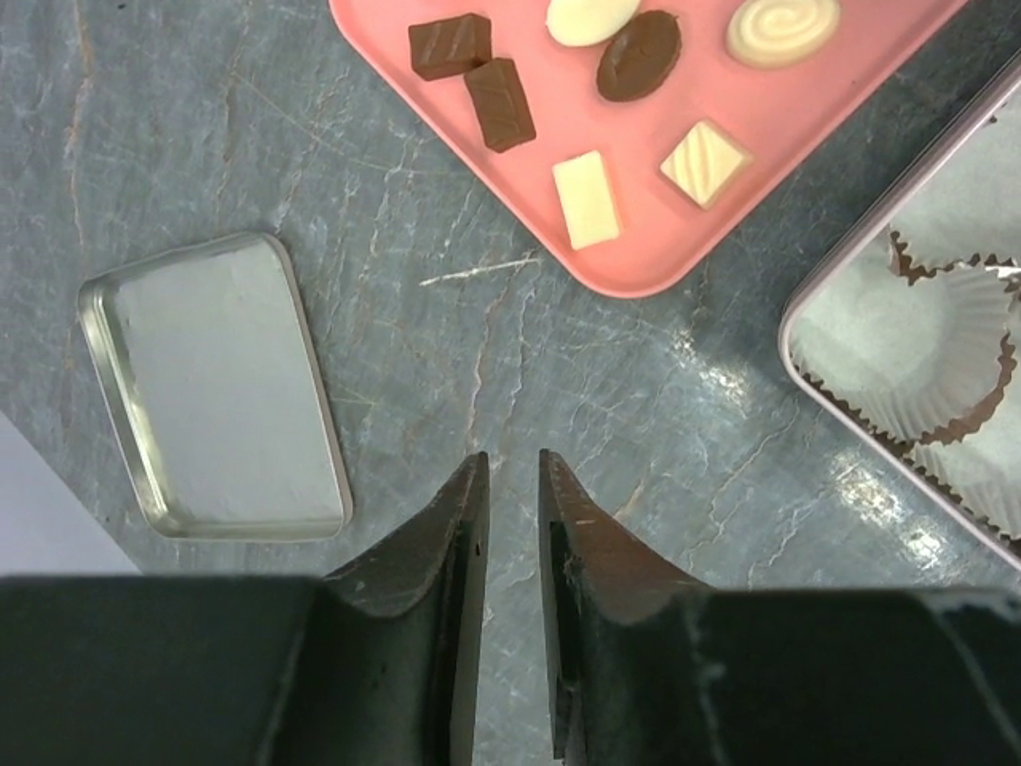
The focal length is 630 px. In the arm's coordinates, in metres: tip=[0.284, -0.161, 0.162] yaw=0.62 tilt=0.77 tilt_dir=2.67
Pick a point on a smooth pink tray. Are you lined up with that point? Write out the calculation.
Smooth pink tray: pixel (777, 112)
Where the gripper would land if it went straight down: (653, 360)
Error right in the picture ≈ 0.046 m
Error up in the picture ≈ 0.100 m
Picture right, in the arm's axes = (cos(yaw), sin(yaw)) = (cos(0.62), sin(0.62)) = (0.814, 0.581)
Picture up, in the arm's axes = (-sin(yaw), cos(yaw)) = (-0.581, 0.814)
Move = error right × picture right + error up × picture up = 0.046 × (0.814, 0.581) + 0.100 × (-0.581, 0.814) = (-0.021, 0.108) m
Target = tip + move = (0.284, -0.161) + (-0.021, 0.108) = (0.263, -0.053) m
Length of the move = √((-0.021)² + 0.108²) = 0.110 m
Lined up (within 0.02 m)? 0.110 ≥ 0.02, so no
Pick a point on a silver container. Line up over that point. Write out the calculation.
Silver container: pixel (197, 331)
Where the gripper would land if it went straight down: (653, 360)
Error right in the picture ≈ -0.285 m
Error up in the picture ≈ 0.002 m
Picture right, in the arm's axes = (cos(yaw), sin(yaw)) = (cos(0.62), sin(0.62)) = (0.814, 0.581)
Picture up, in the arm's axes = (-sin(yaw), cos(yaw)) = (-0.581, 0.814)
Move = error right × picture right + error up × picture up = -0.285 × (0.814, 0.581) + 0.002 × (-0.581, 0.814) = (-0.233, -0.164) m
Target = tip + move = (0.284, -0.161) + (-0.233, -0.164) = (0.051, -0.325) m
Length of the move = √((-0.233)² + (-0.164)²) = 0.285 m
Lined up already (within 0.02 m)? 0.285 ≥ 0.02, so no
